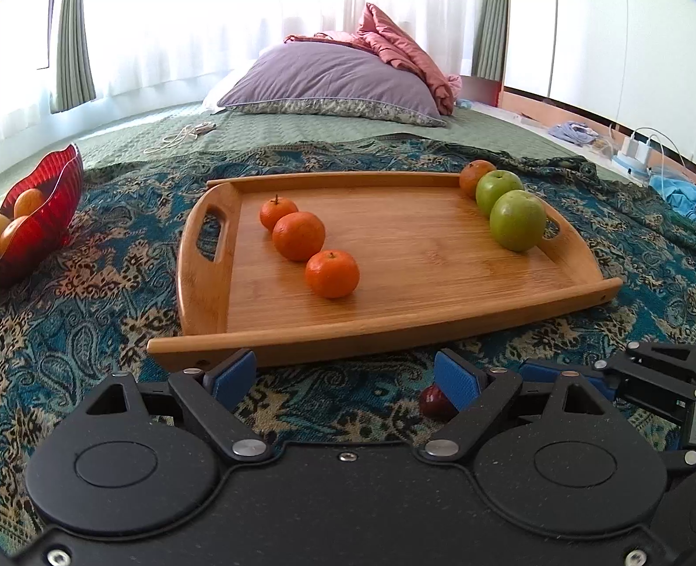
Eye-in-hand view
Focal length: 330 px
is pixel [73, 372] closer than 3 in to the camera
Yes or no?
No
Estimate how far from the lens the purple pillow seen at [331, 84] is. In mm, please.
Approximately 827 mm
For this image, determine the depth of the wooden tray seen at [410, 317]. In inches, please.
Approximately 7.4 in
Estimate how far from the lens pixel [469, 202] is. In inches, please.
Approximately 14.8 in
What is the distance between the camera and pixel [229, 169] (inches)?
Approximately 16.8 in
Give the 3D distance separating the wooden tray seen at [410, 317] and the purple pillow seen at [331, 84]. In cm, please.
Approximately 87.6 cm
